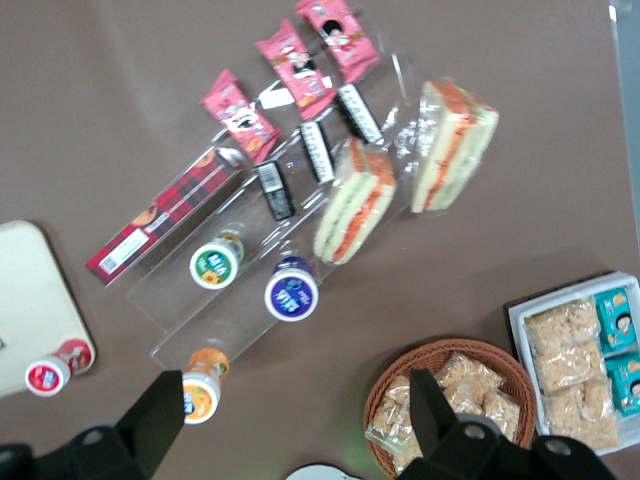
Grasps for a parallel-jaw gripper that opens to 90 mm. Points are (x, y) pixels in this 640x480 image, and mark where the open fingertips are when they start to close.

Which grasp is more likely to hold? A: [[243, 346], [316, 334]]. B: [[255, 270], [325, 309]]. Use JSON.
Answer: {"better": "B", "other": "misses"}

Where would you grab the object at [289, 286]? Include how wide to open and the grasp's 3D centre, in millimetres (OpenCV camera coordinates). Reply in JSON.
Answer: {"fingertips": [[258, 284], [325, 291]], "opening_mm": 75, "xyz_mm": [-36, 53, 430]}

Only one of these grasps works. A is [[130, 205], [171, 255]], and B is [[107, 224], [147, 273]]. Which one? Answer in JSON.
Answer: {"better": "A", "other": "off_balance"}

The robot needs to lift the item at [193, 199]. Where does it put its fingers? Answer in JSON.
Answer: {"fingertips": [[150, 199], [182, 234]]}

